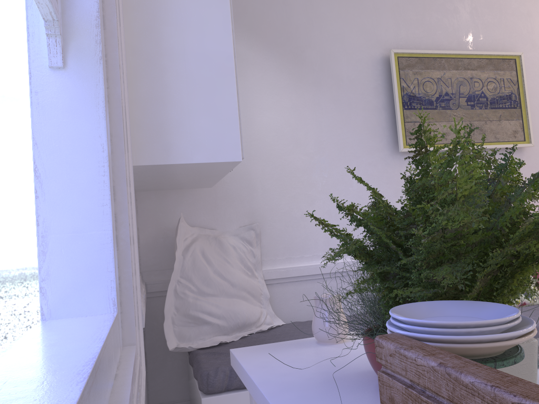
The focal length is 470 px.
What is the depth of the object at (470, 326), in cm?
55.0
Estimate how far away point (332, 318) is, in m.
1.433
